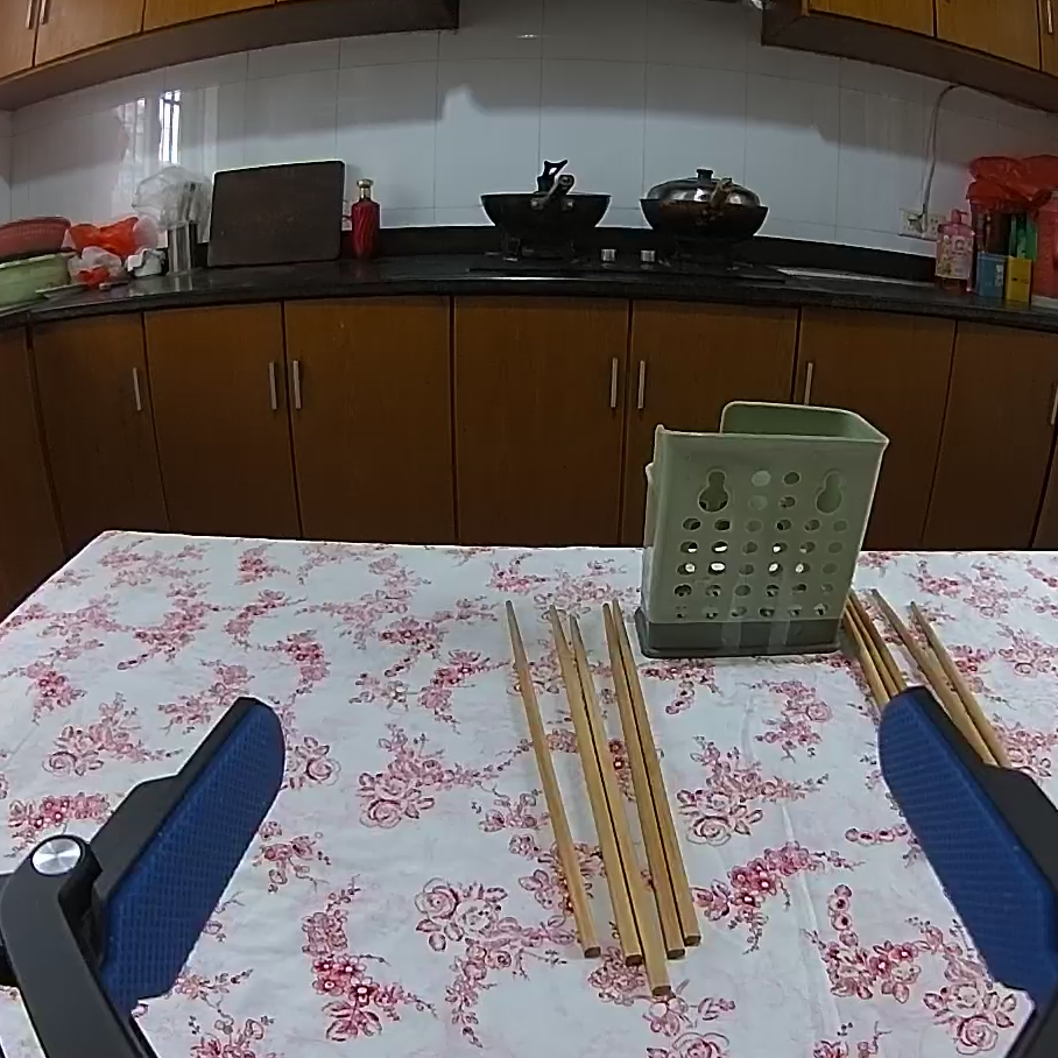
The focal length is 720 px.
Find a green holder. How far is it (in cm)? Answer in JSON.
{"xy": [761, 530], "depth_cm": 39.8}
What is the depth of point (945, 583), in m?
0.521
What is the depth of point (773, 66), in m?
1.790
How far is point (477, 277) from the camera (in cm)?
146.1
